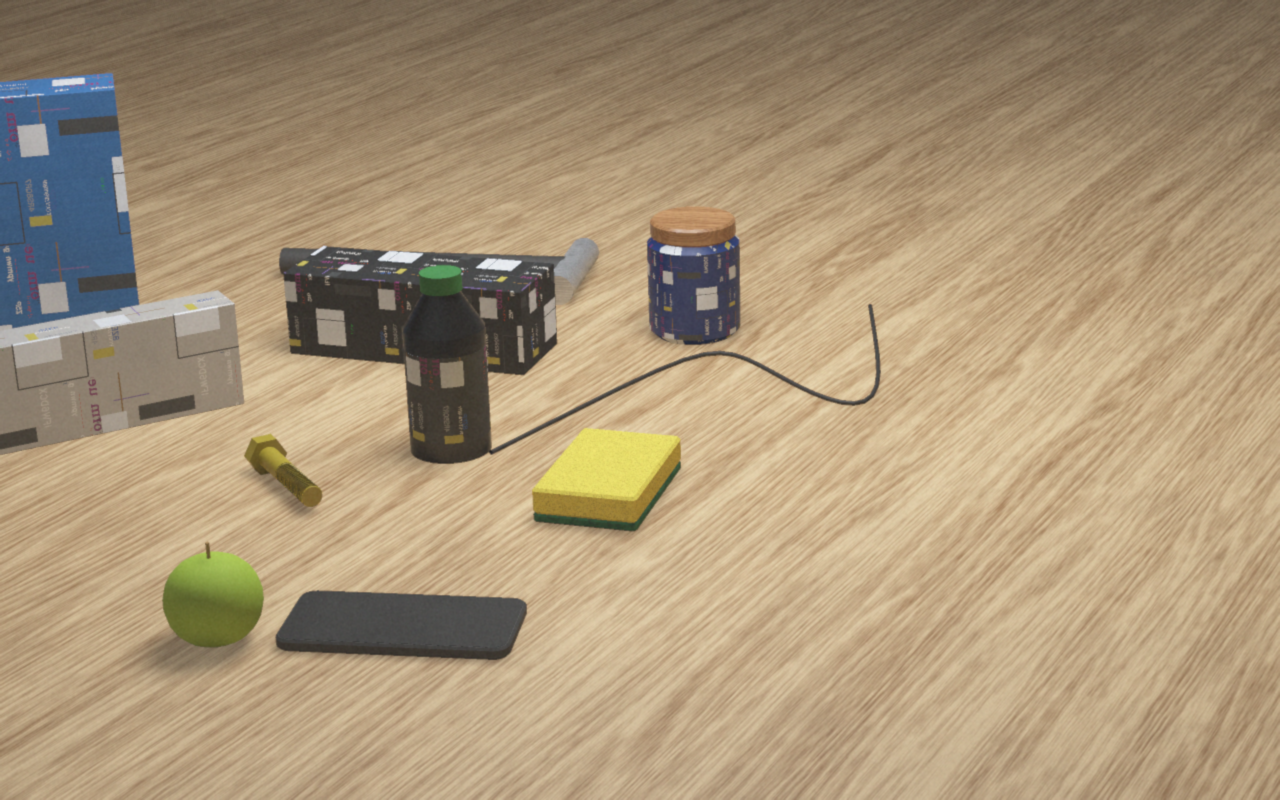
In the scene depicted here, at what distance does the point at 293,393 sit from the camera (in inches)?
69.16

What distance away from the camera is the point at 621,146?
7.951 feet

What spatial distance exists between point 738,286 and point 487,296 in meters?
0.21

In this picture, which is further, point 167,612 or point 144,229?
point 144,229

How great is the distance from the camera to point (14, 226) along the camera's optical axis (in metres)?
1.83

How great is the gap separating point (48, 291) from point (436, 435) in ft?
1.44

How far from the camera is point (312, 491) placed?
1535 millimetres

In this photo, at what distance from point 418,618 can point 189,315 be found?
0.43 metres

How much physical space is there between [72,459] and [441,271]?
30.9cm

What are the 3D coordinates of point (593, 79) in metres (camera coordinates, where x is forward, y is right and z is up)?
(2.719, -0.056, 0.388)

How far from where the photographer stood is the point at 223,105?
8.692 feet

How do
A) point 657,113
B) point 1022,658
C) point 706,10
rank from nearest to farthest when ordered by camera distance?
point 1022,658
point 657,113
point 706,10

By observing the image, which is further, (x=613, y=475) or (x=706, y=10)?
(x=706, y=10)

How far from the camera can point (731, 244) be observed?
5.960 ft

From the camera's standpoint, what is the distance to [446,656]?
1.34m

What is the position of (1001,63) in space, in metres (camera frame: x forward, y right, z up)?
(2.737, 0.440, 0.410)

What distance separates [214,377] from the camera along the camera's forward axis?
1.72 metres
